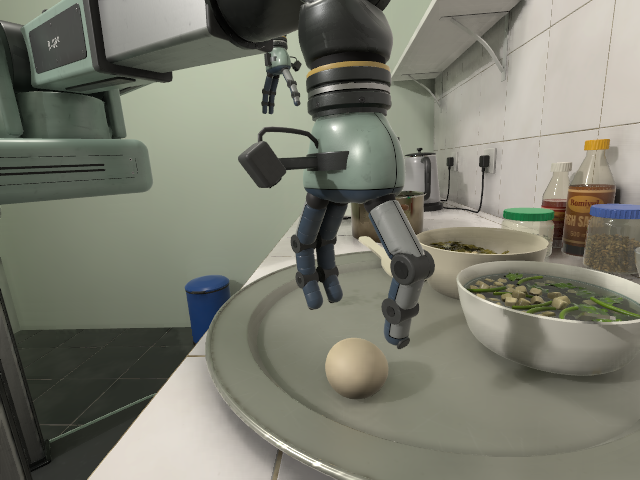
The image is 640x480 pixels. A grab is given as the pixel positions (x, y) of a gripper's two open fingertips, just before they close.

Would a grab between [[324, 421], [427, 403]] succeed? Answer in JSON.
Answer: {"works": false, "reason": "misses"}

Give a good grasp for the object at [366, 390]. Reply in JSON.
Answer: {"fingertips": [[313, 386], [401, 369]]}

